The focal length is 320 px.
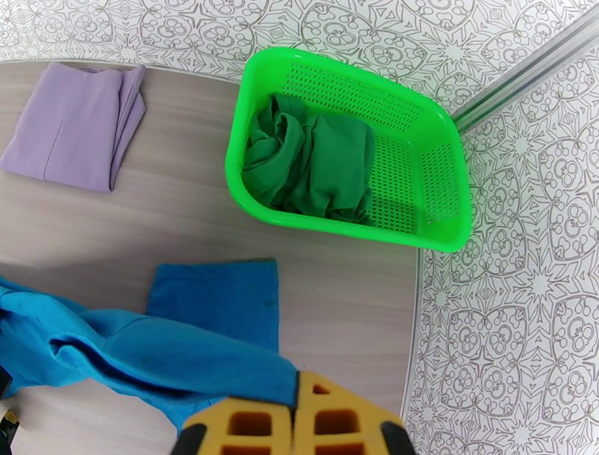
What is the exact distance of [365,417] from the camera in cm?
6.3

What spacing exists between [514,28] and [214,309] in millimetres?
563

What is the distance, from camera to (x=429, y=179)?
1.682 ft

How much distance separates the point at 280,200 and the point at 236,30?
26.3 cm

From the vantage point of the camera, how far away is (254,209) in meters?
0.331

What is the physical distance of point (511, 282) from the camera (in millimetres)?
361

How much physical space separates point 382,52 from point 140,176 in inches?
15.37

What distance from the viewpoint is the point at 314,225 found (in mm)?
346

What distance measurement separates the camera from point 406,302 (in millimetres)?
473

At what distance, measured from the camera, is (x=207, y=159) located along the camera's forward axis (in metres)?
0.423

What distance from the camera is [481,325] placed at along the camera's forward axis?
0.395 metres

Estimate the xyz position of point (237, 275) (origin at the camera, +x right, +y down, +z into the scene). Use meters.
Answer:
(-0.076, 0.057, 0.397)

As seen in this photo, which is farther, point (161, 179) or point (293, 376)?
point (161, 179)

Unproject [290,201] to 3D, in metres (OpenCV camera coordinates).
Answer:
(-0.008, -0.036, 0.393)

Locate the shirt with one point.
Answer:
[187, 352]

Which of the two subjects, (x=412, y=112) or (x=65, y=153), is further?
(x=412, y=112)

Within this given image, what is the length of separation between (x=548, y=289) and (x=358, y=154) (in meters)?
0.315
